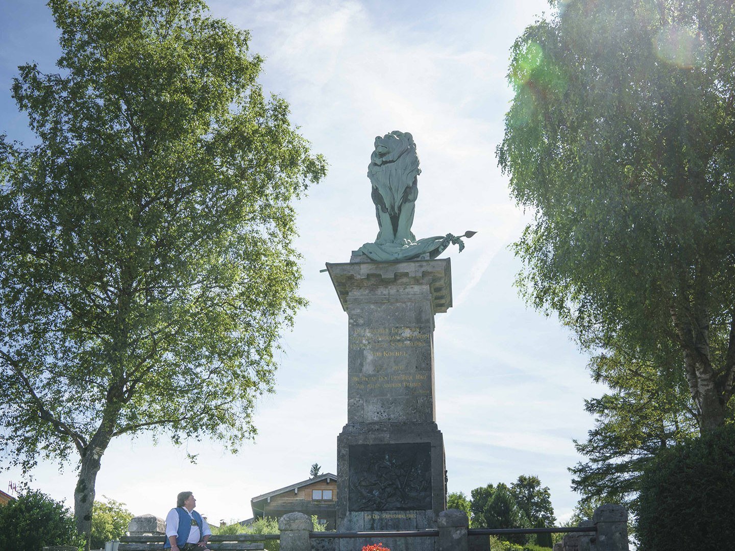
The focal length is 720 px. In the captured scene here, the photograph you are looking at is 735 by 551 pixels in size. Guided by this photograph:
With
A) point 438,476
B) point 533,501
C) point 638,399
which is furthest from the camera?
point 533,501

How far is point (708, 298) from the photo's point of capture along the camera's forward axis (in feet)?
52.8

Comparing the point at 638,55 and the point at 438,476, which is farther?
the point at 638,55

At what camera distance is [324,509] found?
37344 millimetres

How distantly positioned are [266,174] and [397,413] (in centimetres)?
1141

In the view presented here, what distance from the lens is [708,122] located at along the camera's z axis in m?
15.9

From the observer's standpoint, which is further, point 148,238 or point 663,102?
point 148,238

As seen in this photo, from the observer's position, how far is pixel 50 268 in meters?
19.2

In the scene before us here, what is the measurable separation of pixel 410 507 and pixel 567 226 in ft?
25.5

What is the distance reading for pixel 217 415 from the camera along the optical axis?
803 inches

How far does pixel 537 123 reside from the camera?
18.2m

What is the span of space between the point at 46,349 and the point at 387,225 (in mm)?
9710

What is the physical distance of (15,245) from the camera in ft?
62.9

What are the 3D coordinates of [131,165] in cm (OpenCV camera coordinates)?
(-659, -309, 2008)

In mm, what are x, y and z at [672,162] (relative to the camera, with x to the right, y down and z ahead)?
(7020, -2602, 16547)

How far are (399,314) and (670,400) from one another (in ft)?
52.2

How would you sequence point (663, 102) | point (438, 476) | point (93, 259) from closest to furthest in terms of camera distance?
point (438, 476)
point (663, 102)
point (93, 259)

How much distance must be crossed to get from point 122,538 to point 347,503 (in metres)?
3.98

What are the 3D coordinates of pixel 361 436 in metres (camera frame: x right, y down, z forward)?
(-0.12, 3.01, 13.43)

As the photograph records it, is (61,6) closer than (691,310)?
No

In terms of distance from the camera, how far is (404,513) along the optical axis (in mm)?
12898

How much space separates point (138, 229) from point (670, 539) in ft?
47.5

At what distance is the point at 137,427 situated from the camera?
64.6 feet
